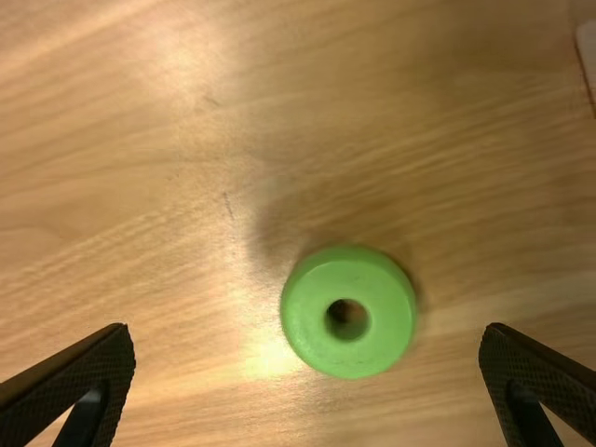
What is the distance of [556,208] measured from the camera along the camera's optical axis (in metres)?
0.14

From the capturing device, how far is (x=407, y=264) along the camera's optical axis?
149mm

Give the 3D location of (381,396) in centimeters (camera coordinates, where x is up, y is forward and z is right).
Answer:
(-7.7, 16.0, 3.5)

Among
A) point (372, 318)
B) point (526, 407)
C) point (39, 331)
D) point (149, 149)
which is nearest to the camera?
point (526, 407)

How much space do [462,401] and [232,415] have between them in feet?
0.34

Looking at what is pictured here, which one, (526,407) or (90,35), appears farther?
(90,35)

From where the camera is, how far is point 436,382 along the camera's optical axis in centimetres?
15.6

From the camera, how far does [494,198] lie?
5.52 inches

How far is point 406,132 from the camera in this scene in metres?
0.14

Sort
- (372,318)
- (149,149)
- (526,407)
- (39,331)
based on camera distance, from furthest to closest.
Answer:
1. (39,331)
2. (149,149)
3. (372,318)
4. (526,407)

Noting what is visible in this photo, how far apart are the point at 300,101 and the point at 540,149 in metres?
0.09

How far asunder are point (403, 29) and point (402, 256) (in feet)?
0.28

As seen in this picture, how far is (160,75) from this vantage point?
149 mm

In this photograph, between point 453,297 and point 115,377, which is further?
point 453,297

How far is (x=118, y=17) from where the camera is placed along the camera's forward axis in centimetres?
14.7

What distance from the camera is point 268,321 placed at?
6.36 inches

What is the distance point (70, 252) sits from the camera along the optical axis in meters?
0.17

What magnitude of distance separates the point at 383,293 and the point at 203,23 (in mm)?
126

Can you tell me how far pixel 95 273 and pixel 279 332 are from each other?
91 millimetres

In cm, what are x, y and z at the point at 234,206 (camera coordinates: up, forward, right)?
(0.7, 15.5, -2.8)

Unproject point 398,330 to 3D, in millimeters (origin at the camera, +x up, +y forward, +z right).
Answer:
(-40, 134, 36)

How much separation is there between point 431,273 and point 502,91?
0.242 feet

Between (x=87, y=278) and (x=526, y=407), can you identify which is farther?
(x=87, y=278)
